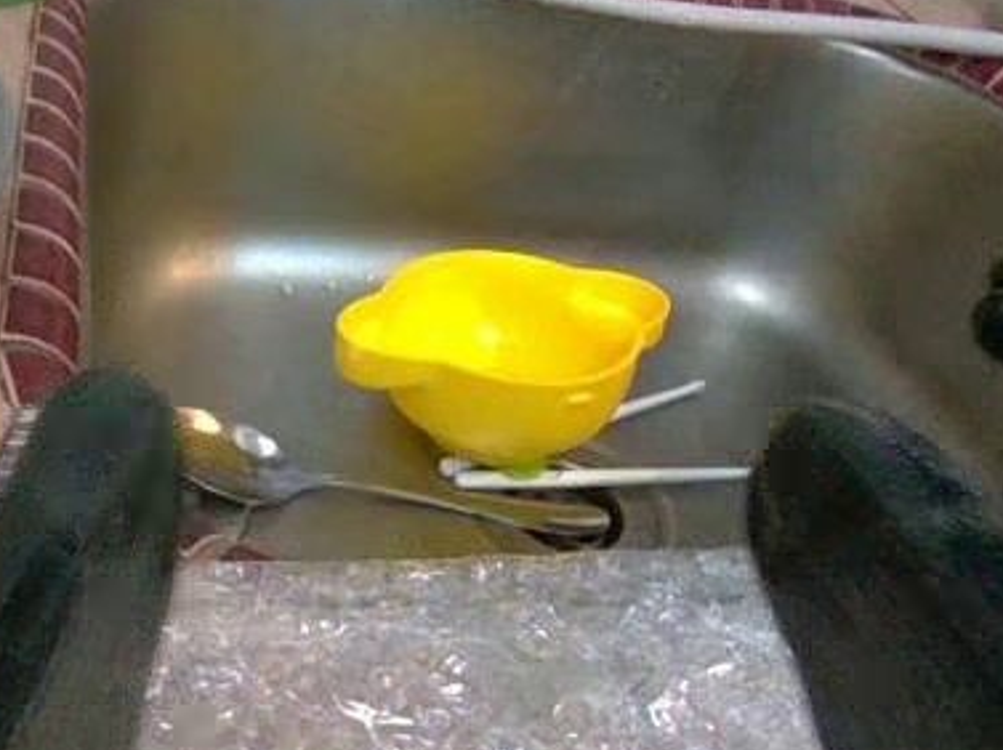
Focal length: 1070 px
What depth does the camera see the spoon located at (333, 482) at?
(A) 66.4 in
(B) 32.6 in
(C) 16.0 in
C

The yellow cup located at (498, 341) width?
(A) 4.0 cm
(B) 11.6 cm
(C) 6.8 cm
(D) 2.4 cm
B

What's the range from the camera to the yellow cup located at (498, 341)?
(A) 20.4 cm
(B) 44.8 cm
B

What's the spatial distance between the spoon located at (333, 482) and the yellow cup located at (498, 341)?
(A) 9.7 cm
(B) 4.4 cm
A

